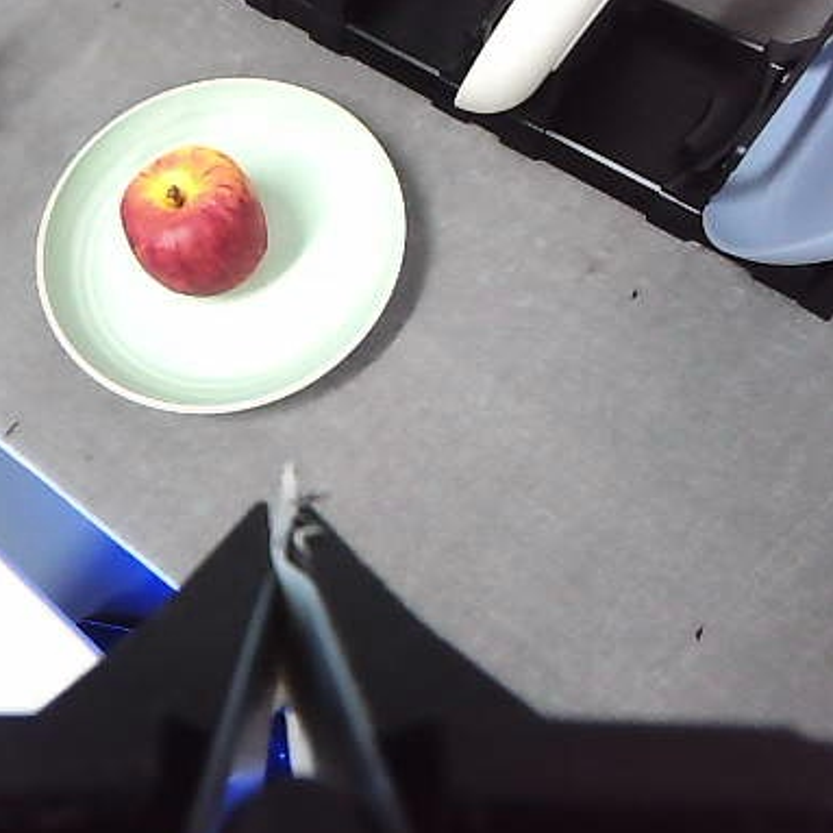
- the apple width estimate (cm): 6.6
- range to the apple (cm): 47.6
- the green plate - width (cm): 19.9
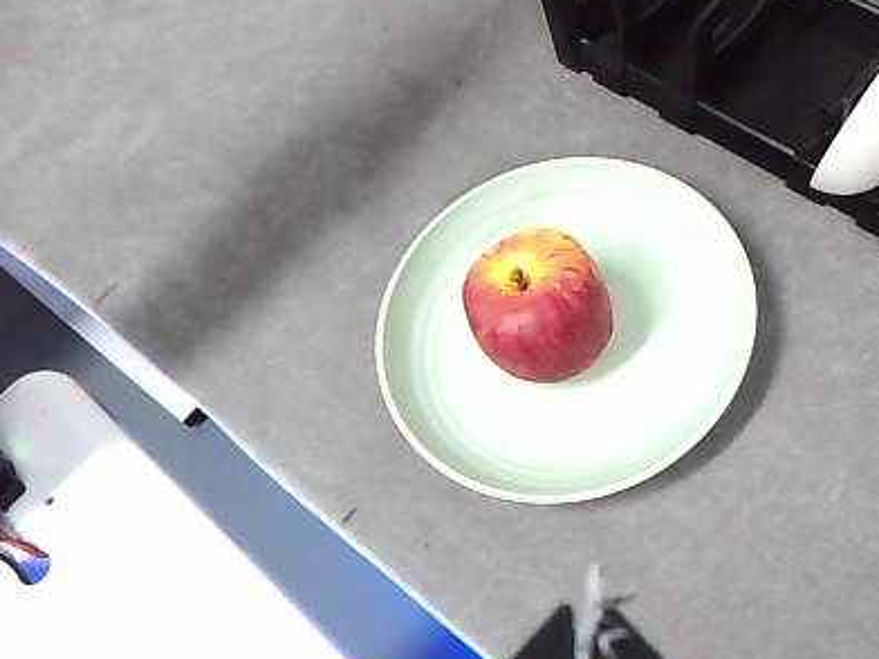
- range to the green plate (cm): 51.7
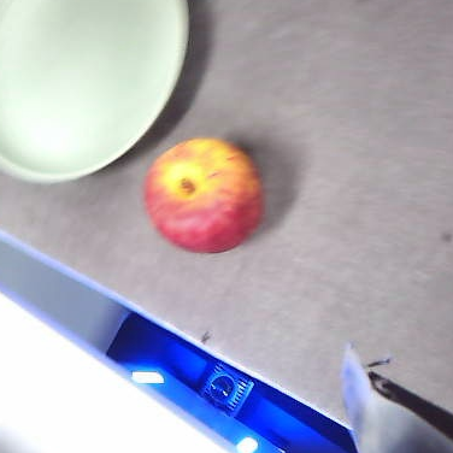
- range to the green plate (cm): 44.4
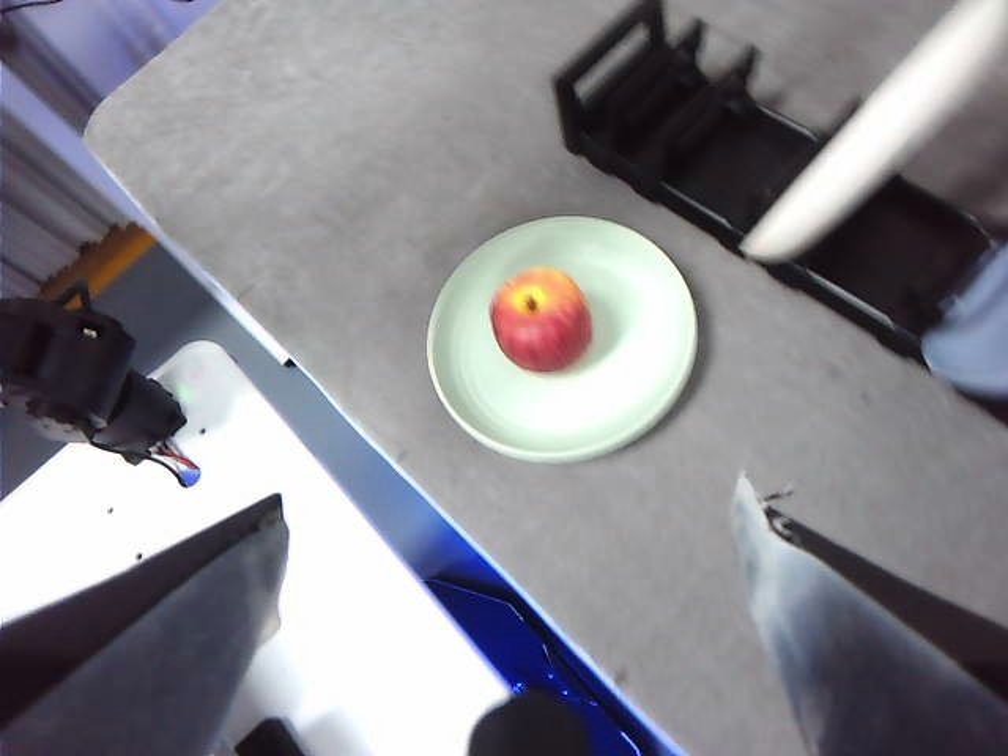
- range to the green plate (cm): 52.0
